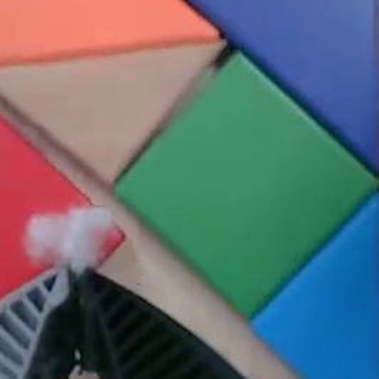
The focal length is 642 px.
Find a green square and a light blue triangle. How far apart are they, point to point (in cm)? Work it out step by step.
Green square: at (242, 187), depth ~ 12.1 cm
Light blue triangle: at (328, 315), depth ~ 12.1 cm
Difference across the image ~ 2.9 cm
Depth difference = 12.1 - 12.1 = 0.0 cm
Total distance = sqrt(difference across the image**2 + depth difference**2) = sqrt(2.9**2 + 0.0**2) = 2.9 cm
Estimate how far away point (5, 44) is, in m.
0.123
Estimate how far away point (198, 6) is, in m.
0.118
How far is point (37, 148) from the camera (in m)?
0.127
